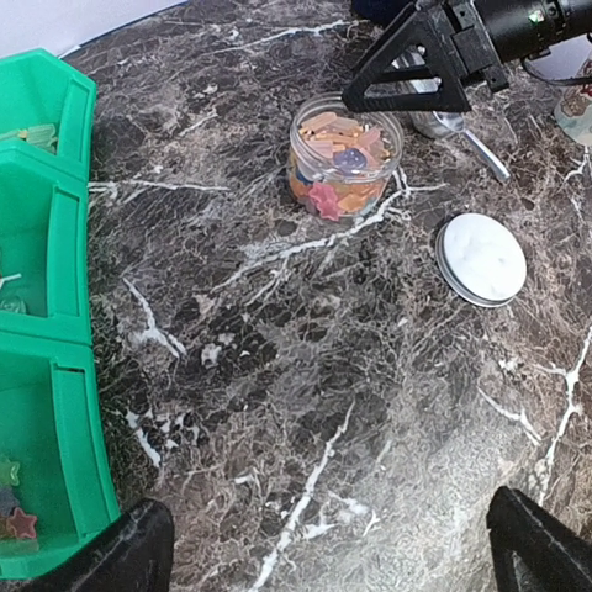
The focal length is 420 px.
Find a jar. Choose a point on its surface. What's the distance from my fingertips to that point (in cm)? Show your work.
Where the fingertips would meet: pixel (333, 521), depth ≈ 9.2 cm
Jar: pixel (334, 191), depth ≈ 29.9 cm
Ahead = object depth − fingertip depth = 29.9 − 9.2 = 20.7 cm
Right of the fingertips ≈ 0.6 cm
Down from the fingertips ≈ -13.0 cm
Straight-line distance = √(ahead² + right² + down²) = √(20.7² + 0.6² + (-13.0)²) = 24.5 cm
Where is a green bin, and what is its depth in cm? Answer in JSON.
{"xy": [27, 387], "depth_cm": 22.7}
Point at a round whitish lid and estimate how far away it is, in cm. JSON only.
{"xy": [485, 258], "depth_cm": 32.8}
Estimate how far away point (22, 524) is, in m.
0.189
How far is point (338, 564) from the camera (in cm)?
22.8
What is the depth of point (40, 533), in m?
0.192
